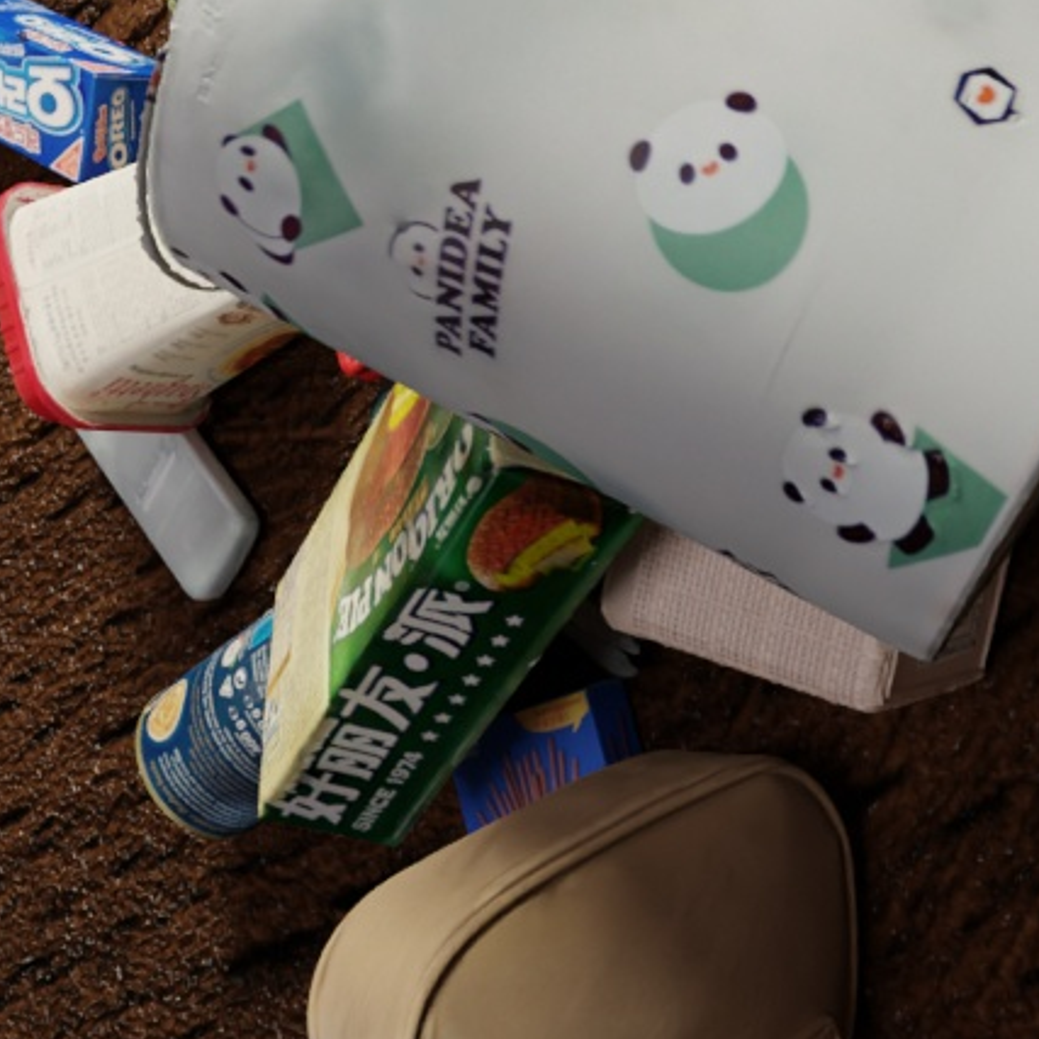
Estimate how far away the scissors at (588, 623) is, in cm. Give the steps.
Edge pixels: (399, 384), (620, 678)
True size across the line of sight ≈ 14.8 cm
Size in the image = √((620 − 399)² + (678 − 384)²) = 368 px
Focal length ≈ 2230 px
Depth = focal length × true size / size in the image = 2230 × 14.8 / 368 = 89.7 cm
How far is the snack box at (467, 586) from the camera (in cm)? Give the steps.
Edge pixels: (494, 430), (275, 819)
True size across the line of sight ≈ 16.4 cm
Size in the image = √((494 − 275)² + (819 − 430)²) = 446 px
Depth = focal length × true size / size in the image = 2230 × 16.4 / 446 = 82.0 cm
